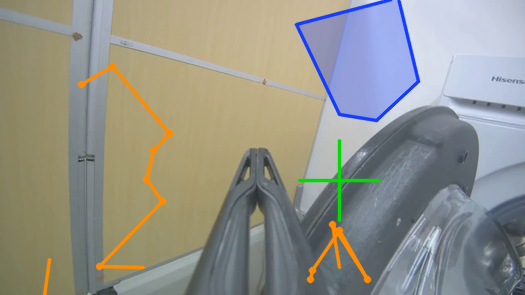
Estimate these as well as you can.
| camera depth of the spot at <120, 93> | 0.47 meters |
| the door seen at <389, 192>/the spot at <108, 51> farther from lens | The spot at <108, 51> |
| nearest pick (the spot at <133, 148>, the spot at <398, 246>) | The spot at <398, 246> |
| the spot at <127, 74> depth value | 0.47 meters |
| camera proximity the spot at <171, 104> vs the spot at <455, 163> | The spot at <455, 163> |
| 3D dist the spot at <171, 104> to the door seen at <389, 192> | 0.56 meters |
